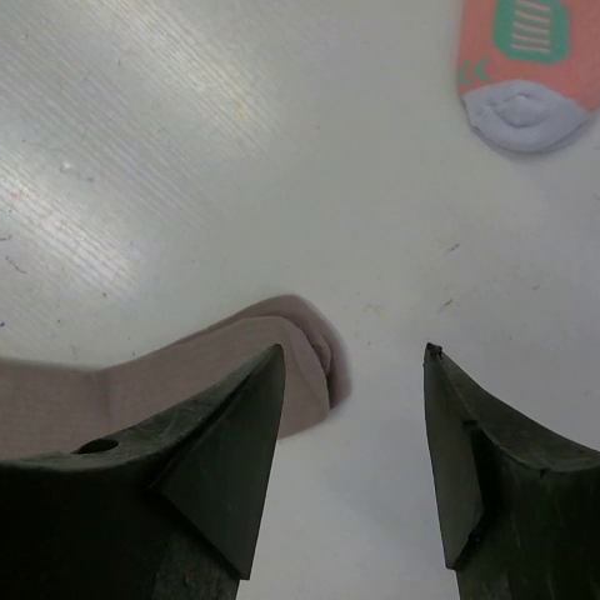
### Looking at this frame, should the TCP go left to align with the grey-brown ribbed fabric sock at pixel (x=23, y=409)?
1) Yes
2) No
1

### Along the gripper's forward direction, how far do the fingertips have left to the grey-brown ribbed fabric sock at pixel (x=23, y=409)?
1) 11 cm
2) 23 cm
3) 5 cm
4) 2 cm
3

